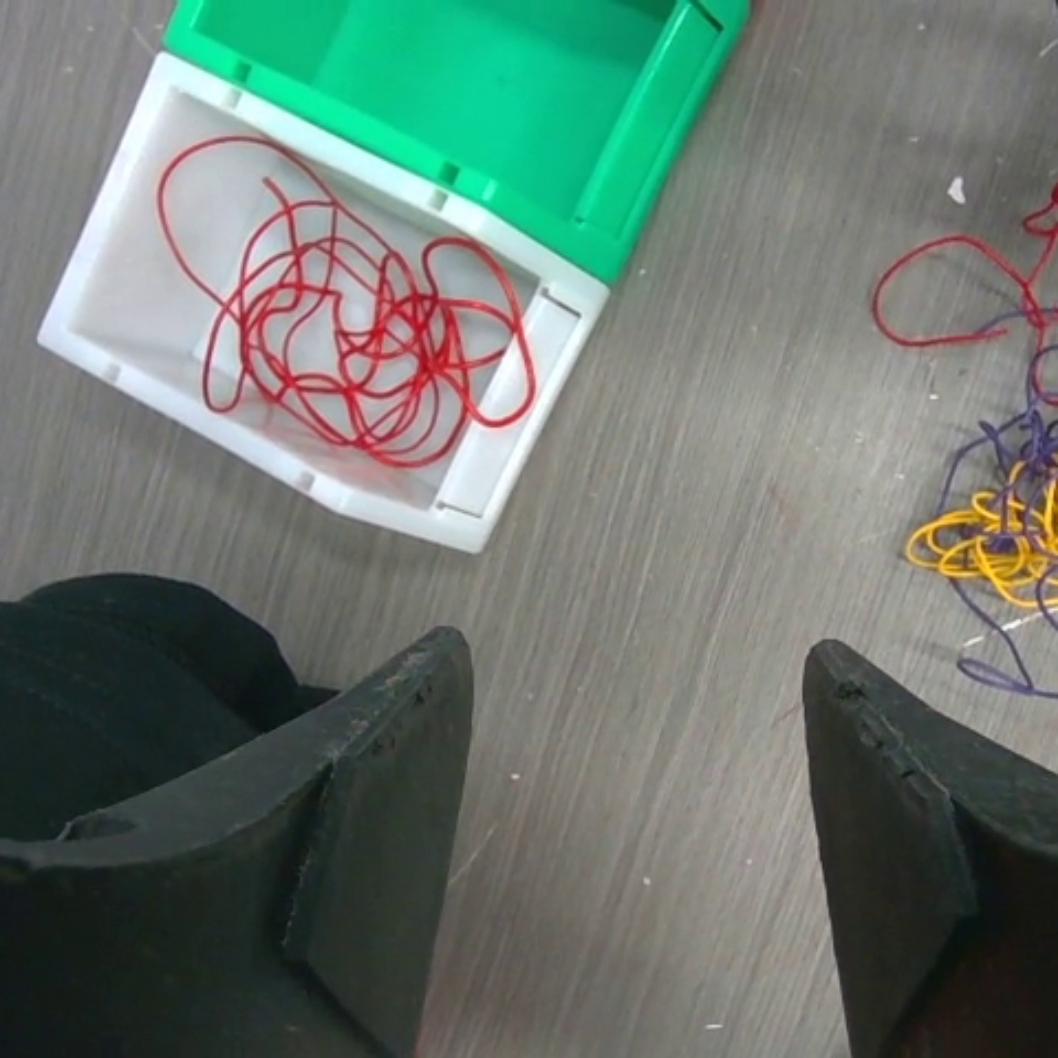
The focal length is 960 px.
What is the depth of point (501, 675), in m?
0.421
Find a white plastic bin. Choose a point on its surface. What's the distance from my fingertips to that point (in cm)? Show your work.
Where the fingertips would meet: at (631, 649), depth ~ 14.9 cm
White plastic bin: at (131, 318), depth ~ 38.5 cm
Forward = object depth - fingertip depth = 38.5 - 14.9 = 23.6 cm
Right of the fingertips ~ -20.8 cm
Down from the fingertips ~ -10.6 cm
Total distance = sqrt(forward**2 + right**2 + down**2) = sqrt(23.6**2 + (-20.8)**2 + (-10.6)**2) = 33.2 cm
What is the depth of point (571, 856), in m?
0.420
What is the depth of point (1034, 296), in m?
0.380
